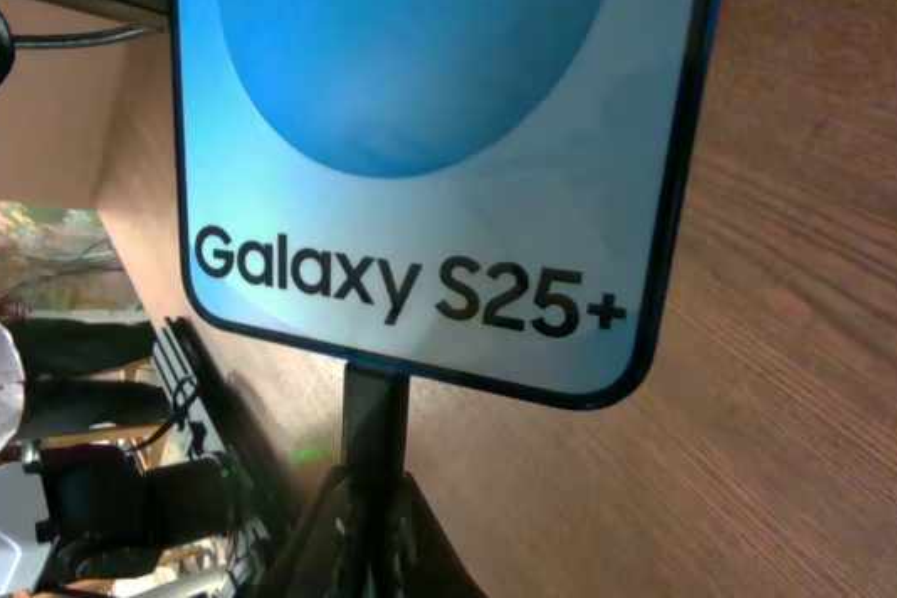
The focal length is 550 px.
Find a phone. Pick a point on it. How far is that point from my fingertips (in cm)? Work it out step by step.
Where the fingertips would meet: at (378, 494), depth ≈ 9.5 cm
Phone: at (435, 138), depth ≈ 7.2 cm
Ahead = object depth - fingertip depth = 7.2 - 9.5 = -2.3 cm
Right of the fingertips ≈ 0.8 cm
Down from the fingertips ≈ -5.5 cm
Distance = √(ahead² + right² + down²) = √((-2.3)² + 0.8² + (-5.5)²) = 6.0 cm
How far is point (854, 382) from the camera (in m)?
0.19
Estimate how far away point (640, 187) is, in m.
0.06
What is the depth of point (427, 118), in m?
0.07
